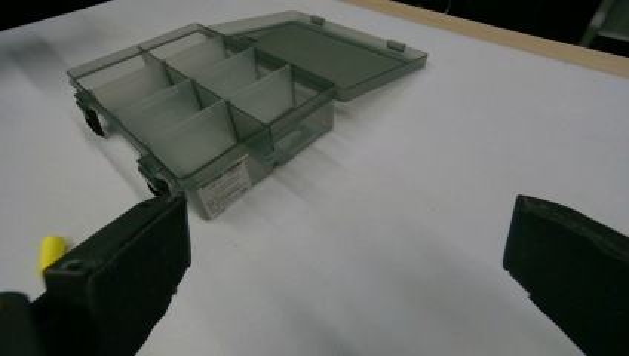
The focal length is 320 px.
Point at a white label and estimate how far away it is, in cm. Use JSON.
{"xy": [227, 187], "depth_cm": 20.5}
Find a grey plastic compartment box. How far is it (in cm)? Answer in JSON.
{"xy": [215, 95], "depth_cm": 24.2}
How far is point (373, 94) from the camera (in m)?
0.301
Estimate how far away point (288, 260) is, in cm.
18.9
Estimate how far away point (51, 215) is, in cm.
22.2
